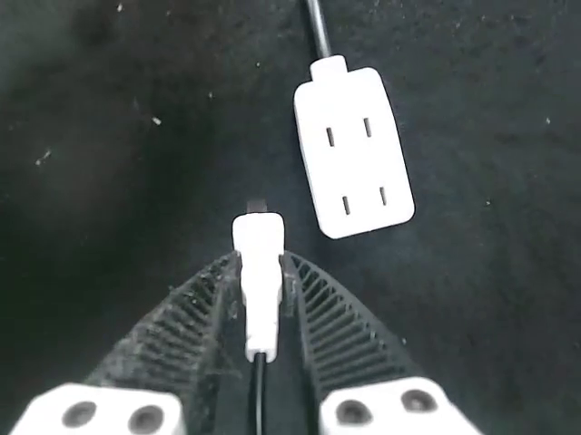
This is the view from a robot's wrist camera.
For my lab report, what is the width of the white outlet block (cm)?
My estimate is 3.0 centimeters.
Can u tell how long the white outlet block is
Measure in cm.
I'd guess 5.8 centimeters.
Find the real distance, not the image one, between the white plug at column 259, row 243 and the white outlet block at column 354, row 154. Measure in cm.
Around 4.1 centimeters.
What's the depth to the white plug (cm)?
Close to 12.2 centimeters.
